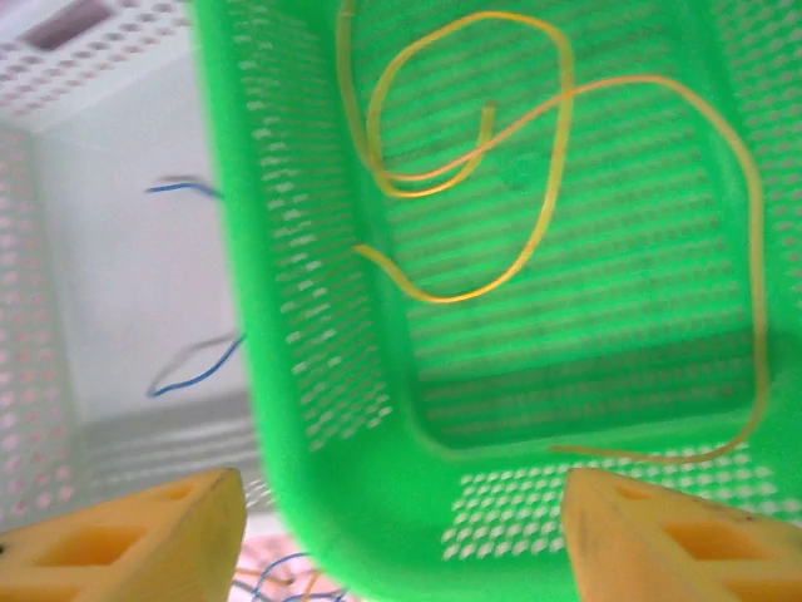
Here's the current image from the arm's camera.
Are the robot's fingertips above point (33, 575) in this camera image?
yes
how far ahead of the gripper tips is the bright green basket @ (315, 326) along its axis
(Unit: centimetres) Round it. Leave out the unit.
14
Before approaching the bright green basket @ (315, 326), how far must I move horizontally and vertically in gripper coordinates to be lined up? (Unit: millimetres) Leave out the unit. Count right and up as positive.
-42, -41
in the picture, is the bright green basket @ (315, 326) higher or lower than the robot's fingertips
higher
